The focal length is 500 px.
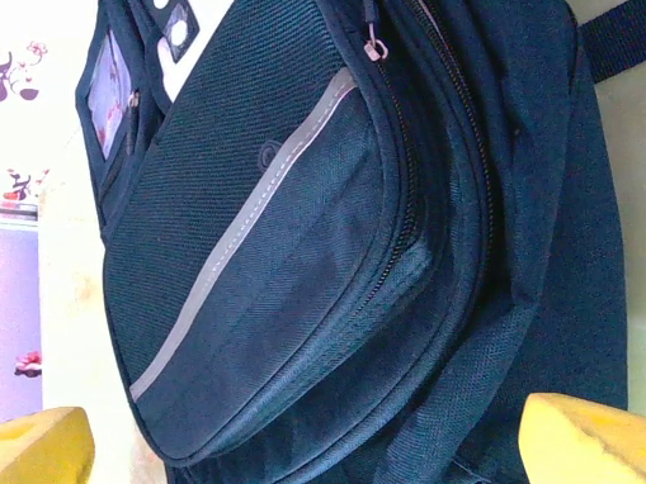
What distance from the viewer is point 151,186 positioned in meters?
0.26

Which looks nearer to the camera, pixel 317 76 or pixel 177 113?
pixel 317 76

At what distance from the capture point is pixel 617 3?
18.8 centimetres

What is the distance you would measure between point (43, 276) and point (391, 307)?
24.86 inches

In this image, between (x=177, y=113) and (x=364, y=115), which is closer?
(x=364, y=115)

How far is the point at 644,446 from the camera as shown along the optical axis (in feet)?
0.24

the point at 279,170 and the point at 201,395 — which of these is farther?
the point at 201,395

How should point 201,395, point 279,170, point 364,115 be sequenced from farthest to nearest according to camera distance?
point 201,395 > point 279,170 > point 364,115

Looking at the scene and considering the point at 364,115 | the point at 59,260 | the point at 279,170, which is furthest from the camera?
the point at 59,260

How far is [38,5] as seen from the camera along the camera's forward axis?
0.43 m

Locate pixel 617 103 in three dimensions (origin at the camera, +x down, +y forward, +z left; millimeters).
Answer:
(-51, 186, -109)

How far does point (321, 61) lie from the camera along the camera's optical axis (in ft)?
0.56

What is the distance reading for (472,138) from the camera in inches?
5.87

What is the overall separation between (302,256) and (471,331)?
59 millimetres

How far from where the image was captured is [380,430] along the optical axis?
17.9cm

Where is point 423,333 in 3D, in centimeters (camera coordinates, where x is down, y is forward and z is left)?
(2.8, 15.3, -3.0)

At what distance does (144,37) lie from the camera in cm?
30.5

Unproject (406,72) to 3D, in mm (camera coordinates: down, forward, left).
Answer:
(-56, 162, -27)

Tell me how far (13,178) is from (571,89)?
722mm

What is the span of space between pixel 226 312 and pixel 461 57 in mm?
130

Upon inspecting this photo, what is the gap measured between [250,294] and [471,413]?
8.9cm

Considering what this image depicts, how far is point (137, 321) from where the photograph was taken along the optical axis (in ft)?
0.90

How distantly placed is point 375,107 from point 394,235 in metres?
0.04
